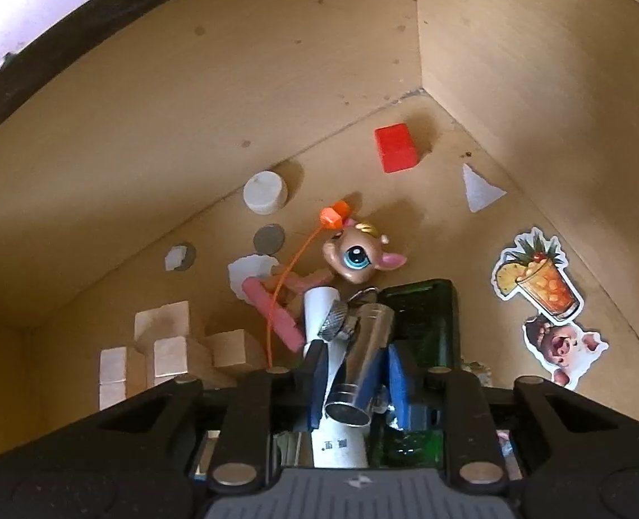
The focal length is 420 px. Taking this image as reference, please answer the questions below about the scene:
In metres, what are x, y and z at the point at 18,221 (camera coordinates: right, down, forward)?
(-0.163, -0.019, 0.183)

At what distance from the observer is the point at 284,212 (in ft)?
0.792

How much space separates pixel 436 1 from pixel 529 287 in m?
0.154

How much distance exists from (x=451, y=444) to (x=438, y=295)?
11.9cm

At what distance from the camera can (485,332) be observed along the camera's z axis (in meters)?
0.190

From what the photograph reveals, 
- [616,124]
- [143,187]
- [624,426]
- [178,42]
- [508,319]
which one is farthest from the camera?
[143,187]

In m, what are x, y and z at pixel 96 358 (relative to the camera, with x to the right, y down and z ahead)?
(-0.142, 0.063, 0.235)

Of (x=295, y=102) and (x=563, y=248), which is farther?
(x=295, y=102)

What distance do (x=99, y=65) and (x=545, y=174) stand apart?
21.3 cm

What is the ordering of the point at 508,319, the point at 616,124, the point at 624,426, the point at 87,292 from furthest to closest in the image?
1. the point at 87,292
2. the point at 508,319
3. the point at 616,124
4. the point at 624,426

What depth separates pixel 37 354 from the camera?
0.248 meters

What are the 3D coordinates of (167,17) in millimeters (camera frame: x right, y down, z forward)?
(-65, -99, 145)

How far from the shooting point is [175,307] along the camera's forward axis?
173mm

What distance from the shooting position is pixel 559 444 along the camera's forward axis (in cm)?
6.1

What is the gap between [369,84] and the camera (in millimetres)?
231

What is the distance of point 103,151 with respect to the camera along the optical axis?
0.183 metres

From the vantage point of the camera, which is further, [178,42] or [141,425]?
[178,42]

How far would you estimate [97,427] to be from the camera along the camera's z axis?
0.231ft

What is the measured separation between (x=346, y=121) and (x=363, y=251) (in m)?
0.096

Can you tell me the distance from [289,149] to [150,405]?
0.192 metres

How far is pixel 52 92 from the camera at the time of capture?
0.467 ft

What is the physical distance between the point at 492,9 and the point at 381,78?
93 millimetres

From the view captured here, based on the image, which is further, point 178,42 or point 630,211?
point 178,42
